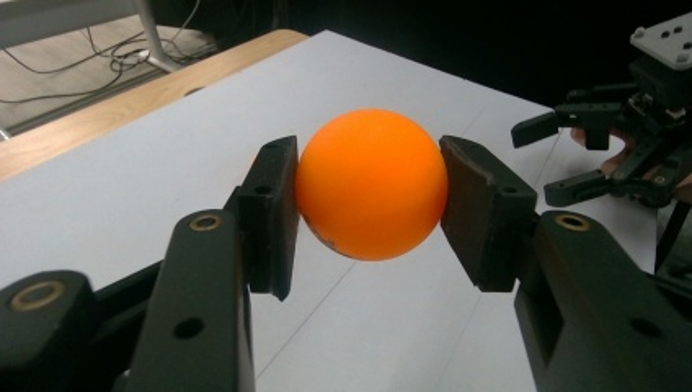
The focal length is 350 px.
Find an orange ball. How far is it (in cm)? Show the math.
Position in the image: (371, 175)
Opposite edges: (371, 110), (371, 260)
Apparent size = 260 - 110 = 150 px
Real size ≈ 4.5 cm
Depth = focal length * real size / apparent size = 350 * 4.5 / 150 = 10.5 cm
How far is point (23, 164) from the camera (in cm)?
36.1
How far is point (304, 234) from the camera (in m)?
0.29
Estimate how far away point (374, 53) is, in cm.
54.7
